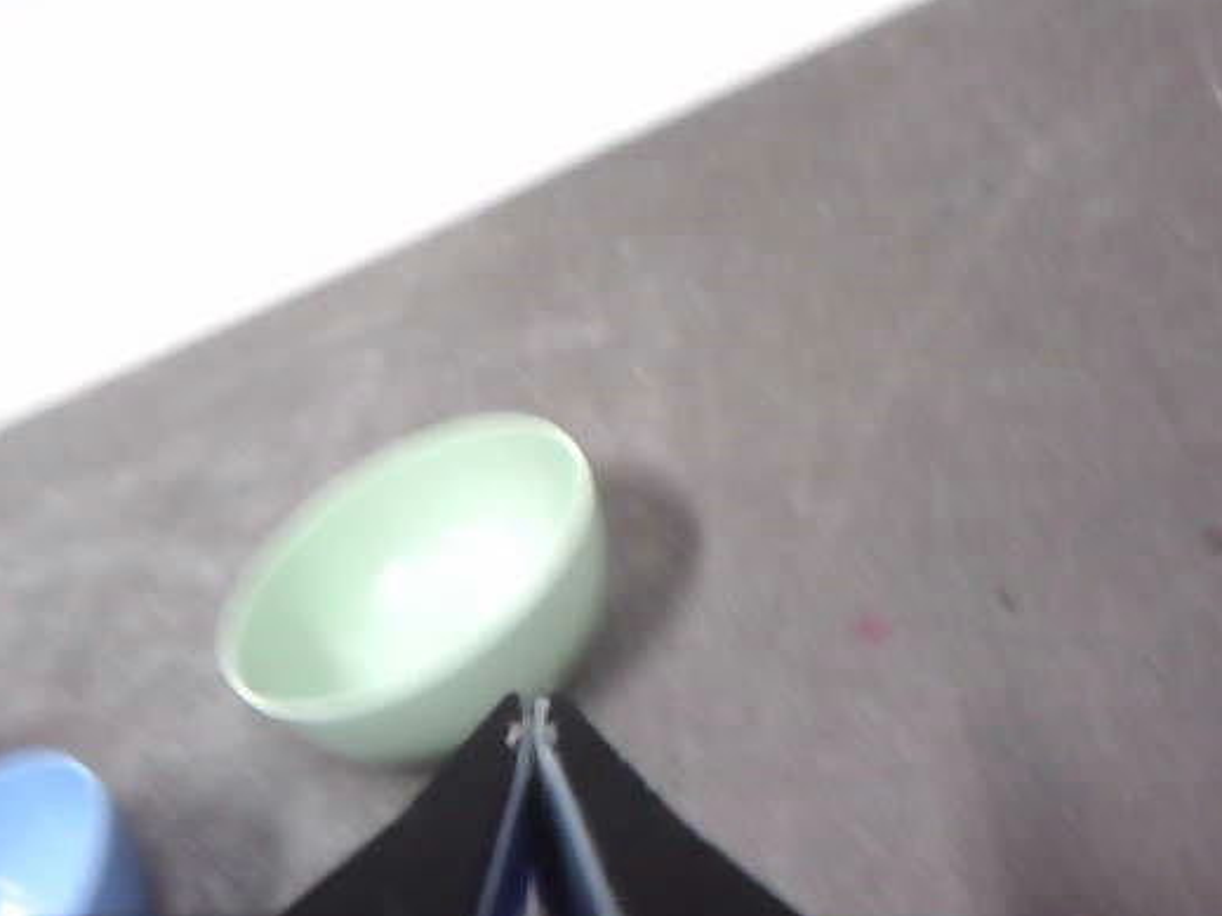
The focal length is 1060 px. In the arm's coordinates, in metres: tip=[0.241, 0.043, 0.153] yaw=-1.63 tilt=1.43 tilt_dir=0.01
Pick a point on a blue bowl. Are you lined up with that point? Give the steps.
Blue bowl: at (15, 846)
Spot straight below the gripper: below the image
Offset right in the image ≈ -0.243 m
Offset up in the image ≈ 0.158 m
Image right, in the arm's axes = (cos(yaw), sin(yaw)) = (cos(-1.63), sin(-1.63)) = (-0.059, -0.998)
Image up, in the arm's axes = (-sin(yaw), cos(yaw)) = (0.998, -0.059)
Move = offset right · image right + offset up · image up = -0.243 · (-0.059, -0.998) + 0.158 · (0.998, -0.059) = (0.172, 0.233) m
Goal = tip + move = (0.241, 0.043) + (0.172, 0.233) = (0.413, 0.276) m
Distance to move = √(0.172² + 0.233²) = 0.290 m
Lined up (within 0.02 m)? 0.290 ≥ 0.02, so no
